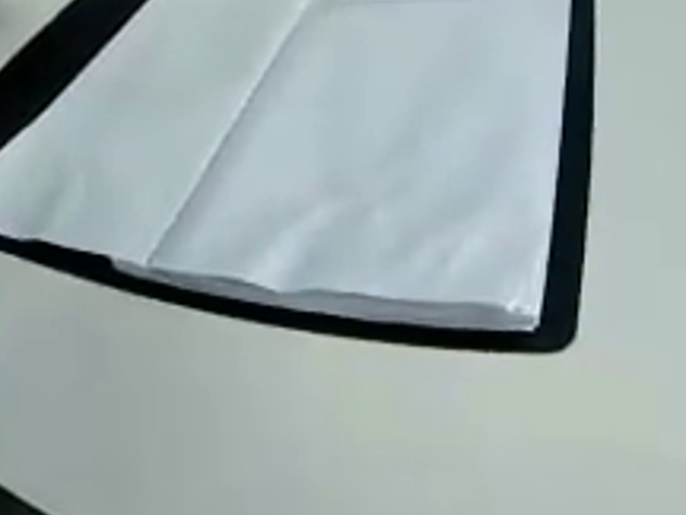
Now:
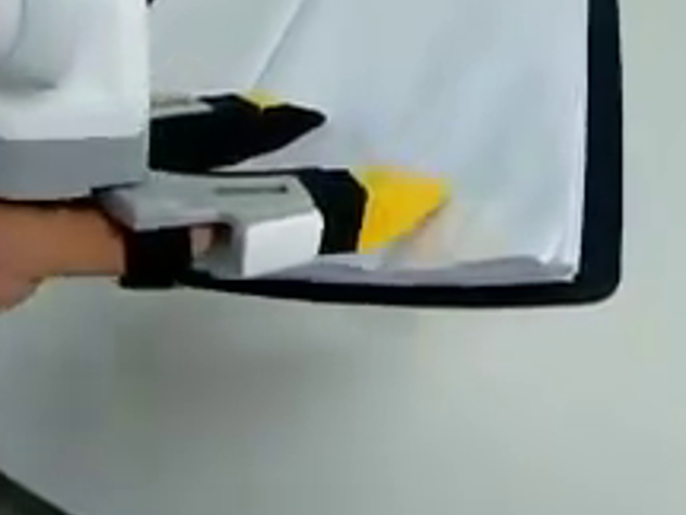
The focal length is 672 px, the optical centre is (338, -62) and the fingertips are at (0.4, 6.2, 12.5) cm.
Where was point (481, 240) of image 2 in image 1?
[451, 283]
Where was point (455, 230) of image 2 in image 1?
[426, 273]
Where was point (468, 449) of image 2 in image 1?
[431, 472]
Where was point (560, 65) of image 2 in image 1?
[535, 123]
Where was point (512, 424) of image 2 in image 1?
[473, 452]
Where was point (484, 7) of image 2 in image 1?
[466, 62]
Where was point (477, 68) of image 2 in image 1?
[456, 119]
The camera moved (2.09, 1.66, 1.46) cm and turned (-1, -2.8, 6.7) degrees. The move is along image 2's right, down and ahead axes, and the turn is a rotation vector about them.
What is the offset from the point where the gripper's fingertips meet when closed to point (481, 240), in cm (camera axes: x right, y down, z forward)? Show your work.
Match in image 1: (451, 283)
Lens distortion: too large to triangulate
Estimated depth ~ 22.6 cm
Right of the camera ~ 5.2 cm
Down from the camera ~ 11.1 cm
From the fingertips = (right, down, depth) - fingertips = (5.2, 11.1, 22.6) - (0.4, 6.2, 12.5) = (4.8, 4.9, 10.1) cm
Between the fingers? no
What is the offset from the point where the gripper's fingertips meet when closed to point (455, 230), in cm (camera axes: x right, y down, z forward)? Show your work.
Match in image 1: (426, 273)
Lens distortion: too large to triangulate
Estimated depth ~ 23.6 cm
Right of the camera ~ 4.4 cm
Down from the camera ~ 11.1 cm
From the fingertips = (right, down, depth) - fingertips = (4.4, 11.1, 23.6) - (0.4, 6.2, 12.5) = (4.0, 4.9, 11.1) cm
Between the fingers? no
